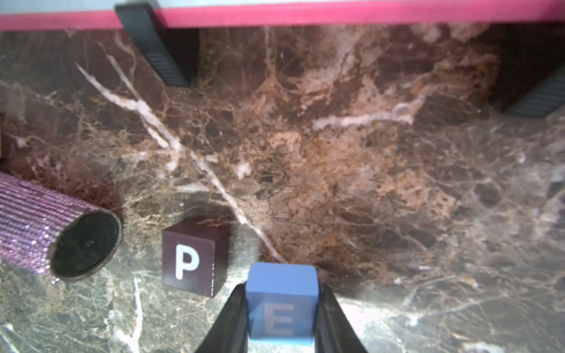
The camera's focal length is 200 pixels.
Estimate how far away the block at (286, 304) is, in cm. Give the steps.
Physical size ≈ 2.8 cm
Endpoints: (247, 302), (317, 306)
Size in pixels = √((317 - 247)² + (306 - 302)²) = 70 px
Distance = focal length × physical size / size in pixels = 200 × 2.8 / 70 = 8.0 cm
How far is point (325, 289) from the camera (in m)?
0.09
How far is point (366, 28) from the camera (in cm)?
8.4
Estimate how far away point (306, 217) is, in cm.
10.1
